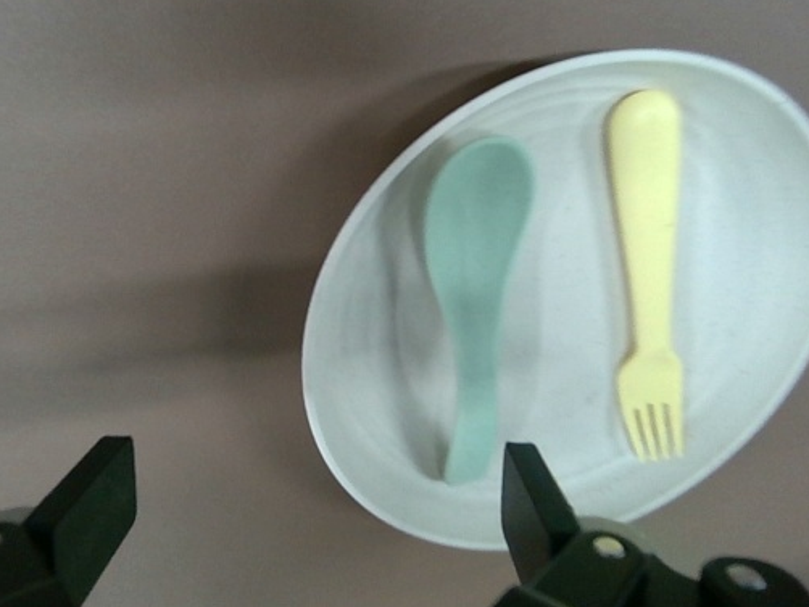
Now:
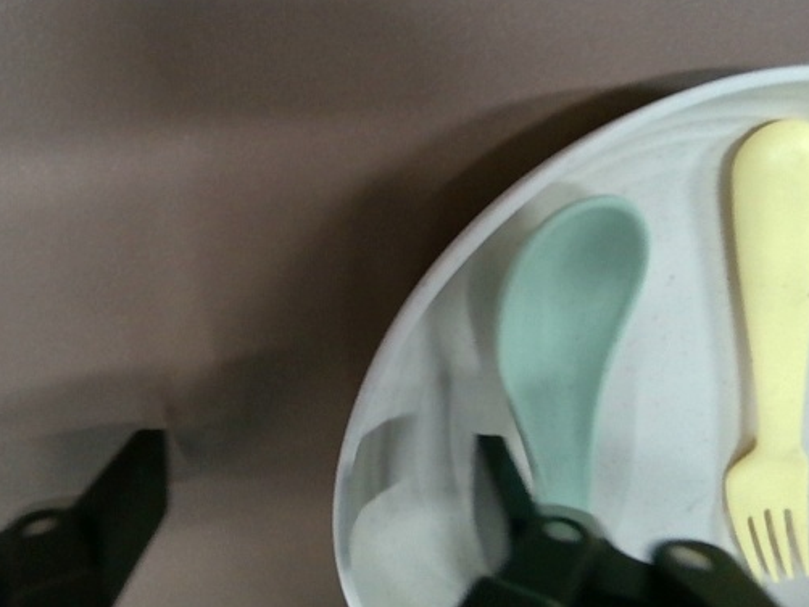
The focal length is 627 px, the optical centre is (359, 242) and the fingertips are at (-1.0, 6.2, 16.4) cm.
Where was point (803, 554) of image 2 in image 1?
[677, 440]
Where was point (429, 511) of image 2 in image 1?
[379, 379]
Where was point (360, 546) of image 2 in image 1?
[327, 398]
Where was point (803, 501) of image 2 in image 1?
[677, 397]
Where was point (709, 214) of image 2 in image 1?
[596, 161]
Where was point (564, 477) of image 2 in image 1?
[480, 363]
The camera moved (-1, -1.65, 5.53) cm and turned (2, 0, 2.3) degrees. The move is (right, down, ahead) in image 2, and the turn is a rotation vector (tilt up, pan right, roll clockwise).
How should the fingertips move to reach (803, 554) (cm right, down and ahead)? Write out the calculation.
In image 1: (677, 440)
Lens distortion: small
With the camera's turn undone = (677, 440) rotated by (-2, 0, -2.3) degrees = (689, 451)
Disparity in x = 689 - 803 = -114 px
Pixels from centre = 689 - 359 = 330 px
Depth = (focal length * move right - pixels from centre * move ahead) / disparity = (627 * (-1) - 330 * 5.53) / (-114) = (-627 - 1824.9) / (-114) = -2451.9 / (-114) = 21.5 cm
Right of the camera ~ 15.4 cm
Down from the camera ~ 10.9 cm
Offset = (right, down, depth) - fingertips = (15.4, 10.9, 21.5) - (-1.0, 6.2, 16.4) = (16.4, 4.7, 5.1) cm
Is that point where the fingertips would close? no
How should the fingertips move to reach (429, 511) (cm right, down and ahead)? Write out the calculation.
In image 1: (379, 379)
Lens distortion: small
With the camera's turn undone = (379, 379) rotated by (-2, 0, -2.3) degrees = (385, 401)
Disparity in y = 401 - 511 = -110 px
Pixels from centre = 401 - 242 = 159 px
Depth = (focal length * move down - pixels from centre * move ahead) / disparity = (627 * (-1.65) - 159 * 5.53) / (-110) = (-1034.55 - 879.27) / (-110) = -1913.82 / (-110) = 17.4 cm
Right of the camera = (x - centre x) * depth / focal length = (429 - 359) * 17.4 / 627 = 1.9 cm
Down from the camera = (y - centre y) * depth / focal length = (511 - 242) * 17.4 / 627 = 7.5 cm
Offset = (right, down, depth) - fingertips = (1.9, 7.5, 17.4) - (-1.0, 6.2, 16.4) = (2.9, 1.3, 1.0) cm
Is that point where the fingertips would close? maybe
